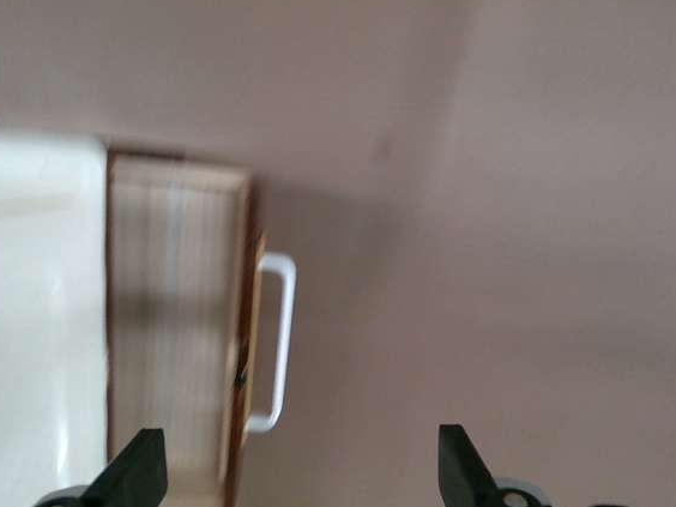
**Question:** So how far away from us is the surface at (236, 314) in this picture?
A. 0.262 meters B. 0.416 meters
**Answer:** B.

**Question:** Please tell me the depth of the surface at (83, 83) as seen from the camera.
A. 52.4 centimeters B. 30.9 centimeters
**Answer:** A.

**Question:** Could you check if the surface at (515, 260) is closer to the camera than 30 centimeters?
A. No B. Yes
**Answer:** A.

